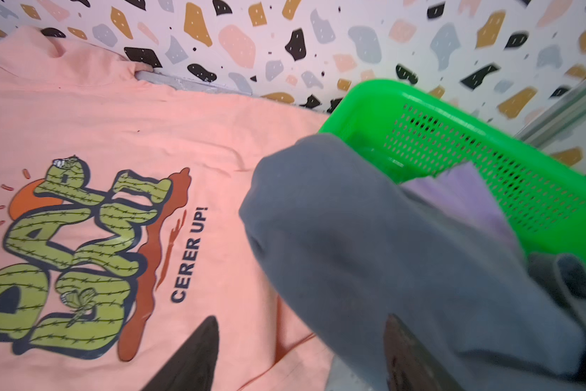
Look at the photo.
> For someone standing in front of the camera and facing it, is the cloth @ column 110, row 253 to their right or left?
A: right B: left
A
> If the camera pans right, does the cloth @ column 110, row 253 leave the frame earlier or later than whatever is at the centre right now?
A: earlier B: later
A
